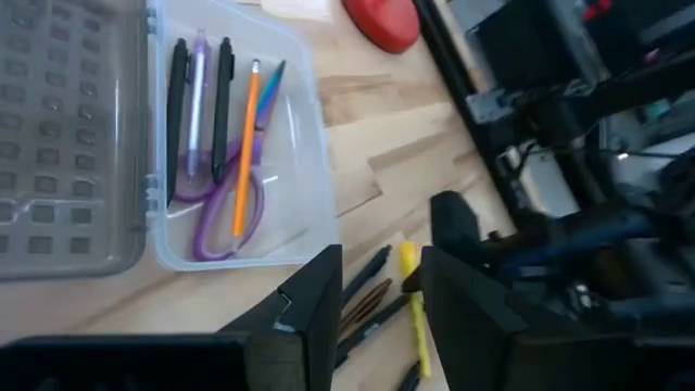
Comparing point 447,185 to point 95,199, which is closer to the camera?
point 95,199

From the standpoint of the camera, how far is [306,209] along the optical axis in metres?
0.31

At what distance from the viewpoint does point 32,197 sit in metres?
0.19

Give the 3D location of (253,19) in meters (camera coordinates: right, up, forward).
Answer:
(-0.089, 0.167, 0.322)

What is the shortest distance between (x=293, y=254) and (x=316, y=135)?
0.10 meters

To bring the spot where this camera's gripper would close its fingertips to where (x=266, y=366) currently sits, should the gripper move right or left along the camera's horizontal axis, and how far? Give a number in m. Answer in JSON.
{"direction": "left", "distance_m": 0.020}

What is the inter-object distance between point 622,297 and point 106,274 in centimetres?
30.8

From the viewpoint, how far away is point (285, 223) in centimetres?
29.4

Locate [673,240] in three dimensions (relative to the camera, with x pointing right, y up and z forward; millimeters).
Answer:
(208, -26, 224)

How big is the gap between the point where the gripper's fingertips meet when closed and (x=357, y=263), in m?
0.23

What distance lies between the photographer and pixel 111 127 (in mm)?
223

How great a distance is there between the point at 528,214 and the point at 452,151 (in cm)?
17.7

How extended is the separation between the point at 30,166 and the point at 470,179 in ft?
1.66

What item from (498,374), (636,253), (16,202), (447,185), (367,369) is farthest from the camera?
(447,185)

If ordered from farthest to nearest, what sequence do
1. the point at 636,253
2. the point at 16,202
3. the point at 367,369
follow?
the point at 367,369 → the point at 636,253 → the point at 16,202

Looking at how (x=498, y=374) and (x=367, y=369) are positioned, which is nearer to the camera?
(x=498, y=374)

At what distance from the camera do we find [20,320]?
6.79 inches

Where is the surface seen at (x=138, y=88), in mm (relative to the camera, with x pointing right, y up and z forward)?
(-148, 78, 243)

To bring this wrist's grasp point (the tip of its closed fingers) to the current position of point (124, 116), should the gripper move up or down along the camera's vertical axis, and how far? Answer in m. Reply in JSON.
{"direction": "up", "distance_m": 0.074}

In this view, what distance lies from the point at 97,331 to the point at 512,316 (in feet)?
0.71

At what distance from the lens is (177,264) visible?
0.20 metres

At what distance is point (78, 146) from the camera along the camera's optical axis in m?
0.21

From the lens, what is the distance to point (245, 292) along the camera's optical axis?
9.99 inches

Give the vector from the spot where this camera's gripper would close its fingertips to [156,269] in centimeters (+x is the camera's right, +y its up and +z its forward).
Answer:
(-13.2, -2.5, 11.0)

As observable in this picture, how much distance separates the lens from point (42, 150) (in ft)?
0.64

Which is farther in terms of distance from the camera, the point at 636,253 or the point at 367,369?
the point at 367,369

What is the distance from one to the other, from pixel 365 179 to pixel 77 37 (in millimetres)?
262
